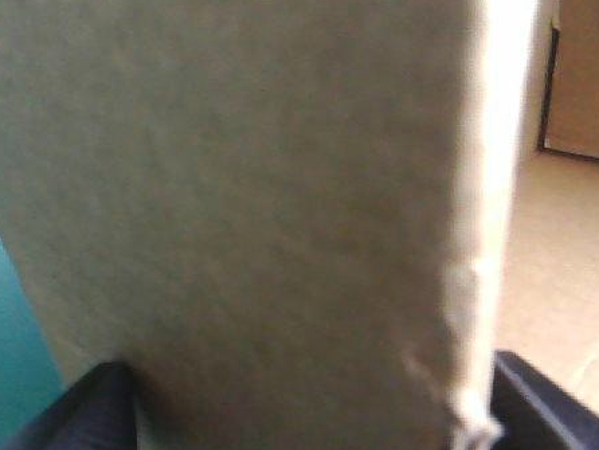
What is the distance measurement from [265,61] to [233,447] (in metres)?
0.070

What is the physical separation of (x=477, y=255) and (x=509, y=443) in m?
0.051

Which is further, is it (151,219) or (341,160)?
(151,219)

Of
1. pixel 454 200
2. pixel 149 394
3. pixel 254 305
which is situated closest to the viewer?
pixel 454 200

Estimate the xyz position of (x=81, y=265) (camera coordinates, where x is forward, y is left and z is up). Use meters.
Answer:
(0.117, 0.038, -0.007)

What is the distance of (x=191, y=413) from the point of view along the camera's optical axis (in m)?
0.115

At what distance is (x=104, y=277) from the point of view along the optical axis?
113 mm

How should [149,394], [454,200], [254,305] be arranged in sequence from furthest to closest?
1. [149,394]
2. [254,305]
3. [454,200]

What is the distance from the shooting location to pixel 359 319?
0.074 meters

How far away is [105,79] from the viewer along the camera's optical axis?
0.084m

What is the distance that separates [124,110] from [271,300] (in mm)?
30

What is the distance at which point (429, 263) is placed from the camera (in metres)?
0.065

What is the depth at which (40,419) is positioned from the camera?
0.094 metres

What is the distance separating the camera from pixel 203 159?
0.258 feet

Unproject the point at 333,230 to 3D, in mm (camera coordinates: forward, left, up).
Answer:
(71, -4, -1)

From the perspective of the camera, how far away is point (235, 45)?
67mm

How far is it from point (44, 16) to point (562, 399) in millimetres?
89

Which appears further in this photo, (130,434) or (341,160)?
(130,434)

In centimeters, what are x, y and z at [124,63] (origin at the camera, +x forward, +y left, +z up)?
(8.0, 2.1, 1.9)

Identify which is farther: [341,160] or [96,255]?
[96,255]

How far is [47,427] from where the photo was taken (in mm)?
91

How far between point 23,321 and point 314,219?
0.895 ft

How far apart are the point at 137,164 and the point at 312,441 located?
45 mm
